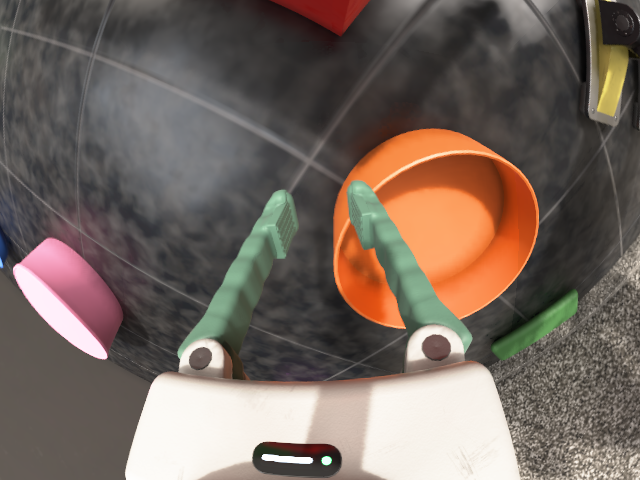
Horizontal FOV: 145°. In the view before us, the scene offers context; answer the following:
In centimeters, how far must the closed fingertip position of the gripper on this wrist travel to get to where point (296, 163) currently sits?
13.5

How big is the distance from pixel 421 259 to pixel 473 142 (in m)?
0.198

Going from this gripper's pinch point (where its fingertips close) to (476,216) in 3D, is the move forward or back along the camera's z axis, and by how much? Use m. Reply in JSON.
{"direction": "forward", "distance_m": 0.138}

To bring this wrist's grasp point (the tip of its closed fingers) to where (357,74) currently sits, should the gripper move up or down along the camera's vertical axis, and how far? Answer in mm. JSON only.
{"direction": "up", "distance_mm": 150}

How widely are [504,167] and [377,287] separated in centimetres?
25.2

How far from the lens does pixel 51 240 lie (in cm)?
37.7

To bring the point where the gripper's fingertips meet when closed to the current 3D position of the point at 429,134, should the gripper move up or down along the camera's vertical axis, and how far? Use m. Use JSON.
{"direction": "up", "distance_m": 0.088}

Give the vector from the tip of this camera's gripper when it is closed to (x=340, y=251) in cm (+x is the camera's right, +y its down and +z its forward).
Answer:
(2.6, 3.9, 16.4)

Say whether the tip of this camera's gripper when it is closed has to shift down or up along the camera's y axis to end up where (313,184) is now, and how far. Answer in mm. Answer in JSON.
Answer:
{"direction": "up", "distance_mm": 45}

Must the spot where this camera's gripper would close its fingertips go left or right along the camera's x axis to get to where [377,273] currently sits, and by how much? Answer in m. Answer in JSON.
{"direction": "right", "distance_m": 0.088}

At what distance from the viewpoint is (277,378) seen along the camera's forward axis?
66.5 centimetres

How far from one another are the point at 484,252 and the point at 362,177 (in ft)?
0.841

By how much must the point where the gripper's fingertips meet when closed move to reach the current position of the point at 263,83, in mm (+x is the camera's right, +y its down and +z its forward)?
(-62, -146, 57)

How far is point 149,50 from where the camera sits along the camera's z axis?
0.195 m

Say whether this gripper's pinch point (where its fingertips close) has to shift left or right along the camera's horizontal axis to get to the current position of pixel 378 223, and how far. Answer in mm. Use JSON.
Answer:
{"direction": "right", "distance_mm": 29}

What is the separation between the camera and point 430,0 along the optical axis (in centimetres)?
16.2

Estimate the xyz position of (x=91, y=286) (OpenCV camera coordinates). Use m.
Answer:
(-0.534, 0.109, 0.413)

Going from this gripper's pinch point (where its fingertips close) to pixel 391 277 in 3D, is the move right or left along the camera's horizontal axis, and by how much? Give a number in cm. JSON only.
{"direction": "right", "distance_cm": 3.1}

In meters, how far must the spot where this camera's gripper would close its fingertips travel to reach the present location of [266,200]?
0.163

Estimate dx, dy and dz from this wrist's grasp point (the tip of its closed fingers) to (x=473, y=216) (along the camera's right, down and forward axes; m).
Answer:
(0.217, -0.010, 0.138)
